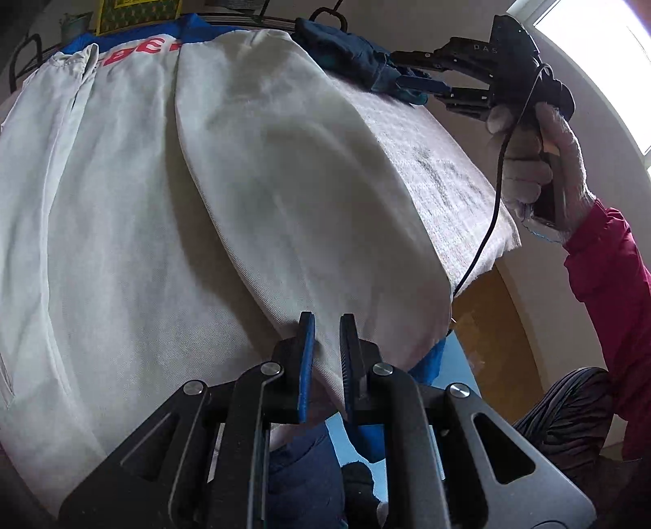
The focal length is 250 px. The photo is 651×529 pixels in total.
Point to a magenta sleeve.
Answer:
(610, 265)

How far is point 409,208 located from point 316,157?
3.77 inches

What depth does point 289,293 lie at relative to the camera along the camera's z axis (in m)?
0.16

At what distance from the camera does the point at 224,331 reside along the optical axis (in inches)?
5.56

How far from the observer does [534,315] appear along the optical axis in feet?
2.67

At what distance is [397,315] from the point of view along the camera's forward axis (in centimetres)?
17.7

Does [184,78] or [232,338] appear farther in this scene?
[184,78]

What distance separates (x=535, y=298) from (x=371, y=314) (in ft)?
3.59

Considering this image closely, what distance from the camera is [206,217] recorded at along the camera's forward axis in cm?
16.6

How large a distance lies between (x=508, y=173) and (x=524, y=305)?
105.6cm

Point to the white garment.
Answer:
(171, 195)

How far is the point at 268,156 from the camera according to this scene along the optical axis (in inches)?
8.03

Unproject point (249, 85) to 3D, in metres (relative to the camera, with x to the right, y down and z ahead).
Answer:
(-0.091, -0.202, 0.235)

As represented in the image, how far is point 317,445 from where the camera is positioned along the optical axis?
31.8 cm

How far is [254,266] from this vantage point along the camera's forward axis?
159mm

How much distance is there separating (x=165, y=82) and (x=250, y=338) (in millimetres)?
277

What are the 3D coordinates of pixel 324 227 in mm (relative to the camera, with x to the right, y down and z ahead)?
(-1, -23, 193)

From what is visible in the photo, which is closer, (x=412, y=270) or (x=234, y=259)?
(x=234, y=259)

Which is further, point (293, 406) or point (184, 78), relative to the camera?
point (184, 78)
